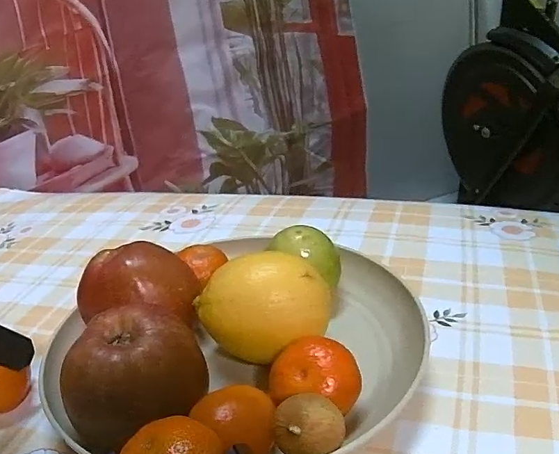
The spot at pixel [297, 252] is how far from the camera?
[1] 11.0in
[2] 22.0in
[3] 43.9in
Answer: [1] 11.0in
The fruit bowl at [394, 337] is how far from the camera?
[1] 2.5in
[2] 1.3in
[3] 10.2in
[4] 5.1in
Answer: [3] 10.2in
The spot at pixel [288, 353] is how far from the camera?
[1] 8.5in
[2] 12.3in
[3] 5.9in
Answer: [1] 8.5in
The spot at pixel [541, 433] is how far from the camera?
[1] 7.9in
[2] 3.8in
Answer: [1] 7.9in
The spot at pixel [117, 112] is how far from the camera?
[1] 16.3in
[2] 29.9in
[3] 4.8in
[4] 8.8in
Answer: [2] 29.9in
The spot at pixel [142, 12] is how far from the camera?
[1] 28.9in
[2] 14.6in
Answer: [1] 28.9in
